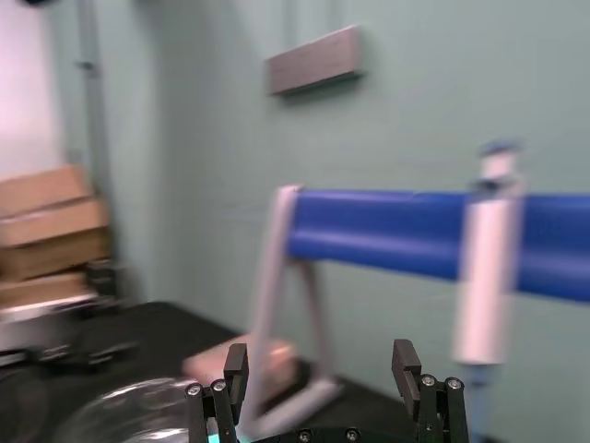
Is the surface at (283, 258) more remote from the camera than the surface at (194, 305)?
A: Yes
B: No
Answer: B
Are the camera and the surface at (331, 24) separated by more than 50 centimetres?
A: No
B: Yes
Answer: B
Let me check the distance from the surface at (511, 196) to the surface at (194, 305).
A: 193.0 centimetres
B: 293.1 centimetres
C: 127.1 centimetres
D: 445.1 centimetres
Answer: C
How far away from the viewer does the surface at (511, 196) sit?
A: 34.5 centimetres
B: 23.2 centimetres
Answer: B
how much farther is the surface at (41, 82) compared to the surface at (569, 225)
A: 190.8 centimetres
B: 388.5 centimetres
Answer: A
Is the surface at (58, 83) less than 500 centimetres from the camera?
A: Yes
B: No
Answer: A
